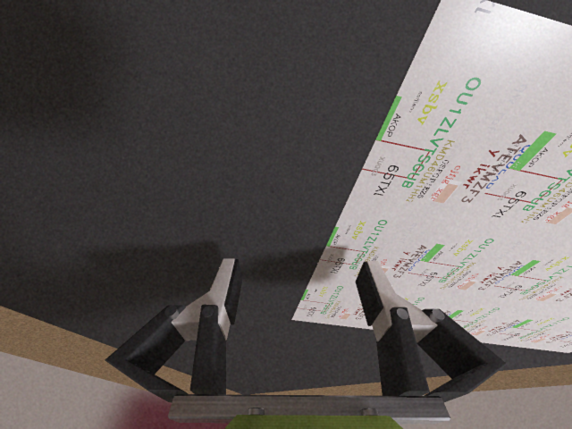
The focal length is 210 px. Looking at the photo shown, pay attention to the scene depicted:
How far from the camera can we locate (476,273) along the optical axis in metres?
0.138

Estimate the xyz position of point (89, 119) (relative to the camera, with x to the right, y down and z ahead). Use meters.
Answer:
(-0.079, -0.038, 0.083)

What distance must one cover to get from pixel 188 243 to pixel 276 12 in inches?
4.65

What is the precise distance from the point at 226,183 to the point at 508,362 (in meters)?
0.371

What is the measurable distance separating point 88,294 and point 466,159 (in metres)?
0.270

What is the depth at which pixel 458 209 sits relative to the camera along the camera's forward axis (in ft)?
0.347

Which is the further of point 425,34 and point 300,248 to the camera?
point 300,248

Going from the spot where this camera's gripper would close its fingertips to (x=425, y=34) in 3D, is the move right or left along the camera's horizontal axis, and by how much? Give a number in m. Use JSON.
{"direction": "right", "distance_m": 0.035}

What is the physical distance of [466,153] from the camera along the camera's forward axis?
8.7 cm

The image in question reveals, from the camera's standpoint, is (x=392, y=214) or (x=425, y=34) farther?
(x=392, y=214)

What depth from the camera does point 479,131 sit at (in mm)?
82

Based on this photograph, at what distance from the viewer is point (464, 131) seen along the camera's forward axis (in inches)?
3.22

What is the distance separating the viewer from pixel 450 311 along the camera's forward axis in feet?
0.560

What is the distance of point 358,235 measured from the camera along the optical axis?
11.9 cm

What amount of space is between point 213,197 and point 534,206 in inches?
6.33

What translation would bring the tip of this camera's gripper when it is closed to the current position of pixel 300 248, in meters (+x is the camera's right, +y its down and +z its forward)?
(0.001, -0.010, 0.012)

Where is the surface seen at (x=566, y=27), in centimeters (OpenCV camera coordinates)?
(8.4, -5.6, 6.2)

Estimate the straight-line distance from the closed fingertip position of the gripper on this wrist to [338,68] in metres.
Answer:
0.094

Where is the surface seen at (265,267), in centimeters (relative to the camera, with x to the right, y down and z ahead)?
(-1.4, 3.6, 14.1)

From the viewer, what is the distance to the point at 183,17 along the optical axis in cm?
6.4

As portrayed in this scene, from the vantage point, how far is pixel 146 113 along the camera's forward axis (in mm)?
81

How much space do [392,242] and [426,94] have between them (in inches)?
3.06

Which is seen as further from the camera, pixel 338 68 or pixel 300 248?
pixel 300 248

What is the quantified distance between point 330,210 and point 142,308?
7.48 inches
